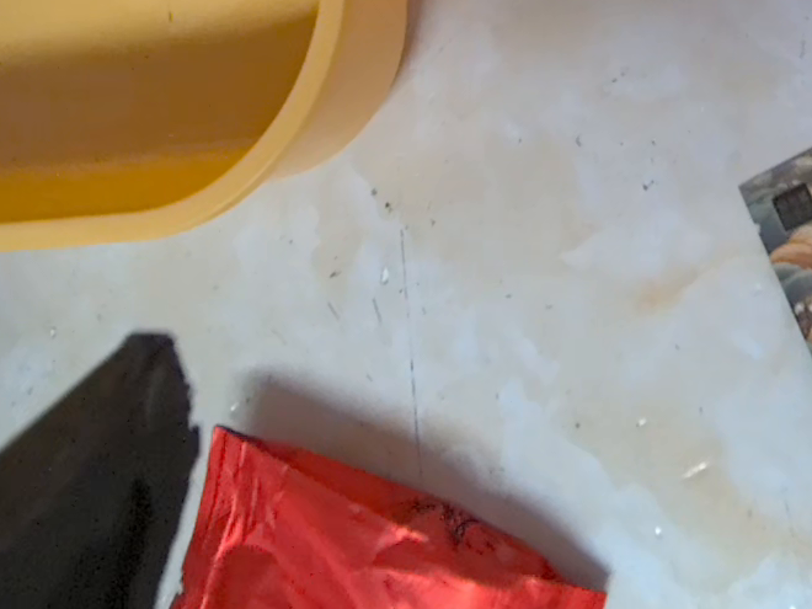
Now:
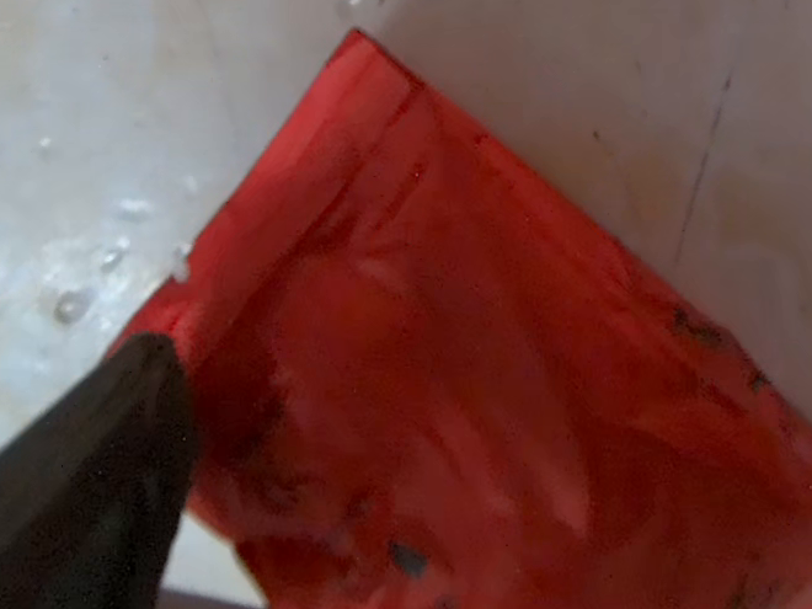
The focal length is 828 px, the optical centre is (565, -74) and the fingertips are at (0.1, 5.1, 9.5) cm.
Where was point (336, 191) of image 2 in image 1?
[229, 510]
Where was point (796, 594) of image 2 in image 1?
out of view
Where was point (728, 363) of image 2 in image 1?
[440, 518]
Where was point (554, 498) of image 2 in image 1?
out of view
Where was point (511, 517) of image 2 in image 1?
out of view
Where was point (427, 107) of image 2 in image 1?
[258, 447]
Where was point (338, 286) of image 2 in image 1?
[241, 558]
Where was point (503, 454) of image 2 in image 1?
out of view
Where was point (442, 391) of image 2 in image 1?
[292, 590]
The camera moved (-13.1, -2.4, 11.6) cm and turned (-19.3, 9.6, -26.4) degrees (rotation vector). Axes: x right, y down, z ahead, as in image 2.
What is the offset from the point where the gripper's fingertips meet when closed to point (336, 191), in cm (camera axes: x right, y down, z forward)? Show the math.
In image 1: (229, 510)
Lens distortion: small
Corrected for the turn = (229, 510) rotated by (19.3, -9.6, 26.4) degrees = (-49, -15)
Parallax in x = -49 - 336 = -385 px
Pixels from centre = -49 - 565 = -614 px
Depth = (focal length × move right - pixels from centre × move ahead) / parallax = (828 × (-13.1) - (-614) × 11.6) / (-385) = (-10846.8 - (-7122.4)) / (-385) = -3724.4 / (-385) = 9.7 cm
Right of the camera ≈ -2.7 cm
Down from the camera ≈ 2.9 cm
Offset = (right, down, depth) - fingertips = (-2.7, 2.9, 9.7) - (0.1, 5.1, 9.5) = (-2.8, -2.2, 0.2) cm
Is that point where the fingertips would close? no
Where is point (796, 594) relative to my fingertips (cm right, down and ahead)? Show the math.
In image 1: out of view, so can't triangulate
Depth by eye ≈ 10.7 cm
Right of the camera ≈ 3.0 cm
Down from the camera ≈ 8.1 cm
Offset = (right, down, depth) - fingertips = (3.0, 8.1, 10.7) - (0.1, 5.1, 9.5) = (2.9, 3.0, 1.2) cm
Is that point where the fingertips would close? no
